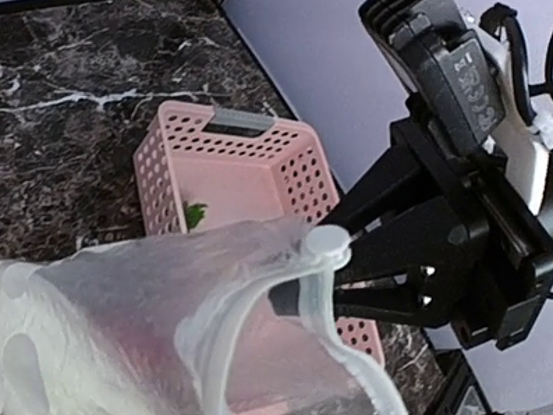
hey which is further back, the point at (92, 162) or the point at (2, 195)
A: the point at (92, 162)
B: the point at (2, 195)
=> A: the point at (92, 162)
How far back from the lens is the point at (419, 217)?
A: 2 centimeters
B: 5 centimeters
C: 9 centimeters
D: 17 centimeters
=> D: 17 centimeters
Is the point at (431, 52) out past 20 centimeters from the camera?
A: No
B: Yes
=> A: No
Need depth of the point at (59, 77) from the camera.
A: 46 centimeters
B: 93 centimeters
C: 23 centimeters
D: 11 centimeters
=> A: 46 centimeters
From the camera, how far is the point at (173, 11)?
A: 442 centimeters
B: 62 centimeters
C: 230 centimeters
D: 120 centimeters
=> B: 62 centimeters
